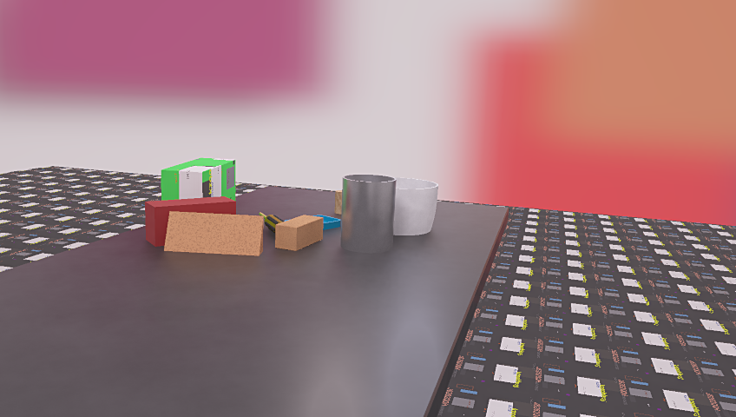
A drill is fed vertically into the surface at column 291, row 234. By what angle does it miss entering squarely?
90°
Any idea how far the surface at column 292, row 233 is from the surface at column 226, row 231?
0.088 meters
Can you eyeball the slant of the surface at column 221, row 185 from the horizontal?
90°
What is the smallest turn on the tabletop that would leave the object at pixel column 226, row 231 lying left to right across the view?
3°
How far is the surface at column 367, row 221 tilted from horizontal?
90°
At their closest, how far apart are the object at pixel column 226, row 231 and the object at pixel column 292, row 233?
0.024 meters
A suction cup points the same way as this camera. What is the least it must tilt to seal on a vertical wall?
11°
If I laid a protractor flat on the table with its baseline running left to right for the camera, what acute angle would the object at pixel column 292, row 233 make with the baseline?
67°
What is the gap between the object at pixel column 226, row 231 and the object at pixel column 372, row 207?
0.114 meters
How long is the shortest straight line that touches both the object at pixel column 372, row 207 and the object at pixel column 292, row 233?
0.035 meters
